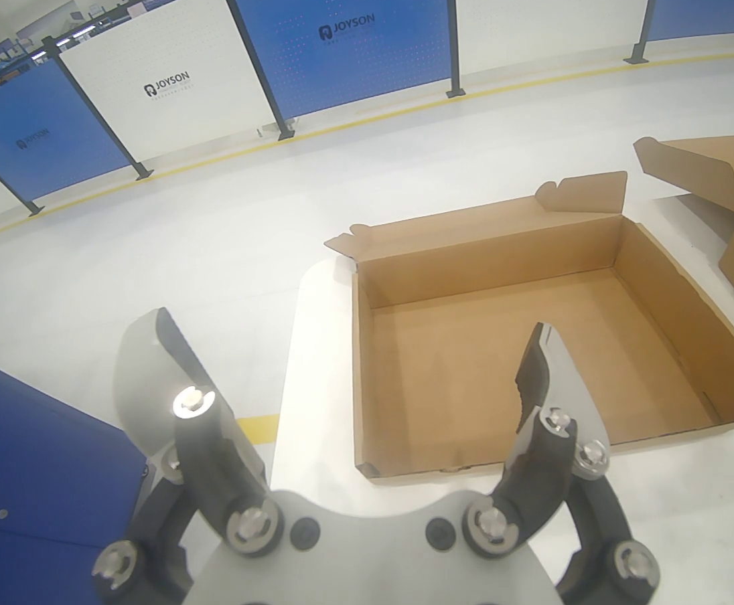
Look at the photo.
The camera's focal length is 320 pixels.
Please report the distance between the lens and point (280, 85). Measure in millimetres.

2810 millimetres

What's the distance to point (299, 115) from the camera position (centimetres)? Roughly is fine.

304 centimetres

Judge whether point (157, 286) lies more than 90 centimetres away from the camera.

yes

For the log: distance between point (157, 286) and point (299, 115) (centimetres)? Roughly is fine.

206 centimetres

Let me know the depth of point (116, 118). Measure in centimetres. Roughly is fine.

295 centimetres

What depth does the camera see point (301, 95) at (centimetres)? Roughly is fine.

287 centimetres

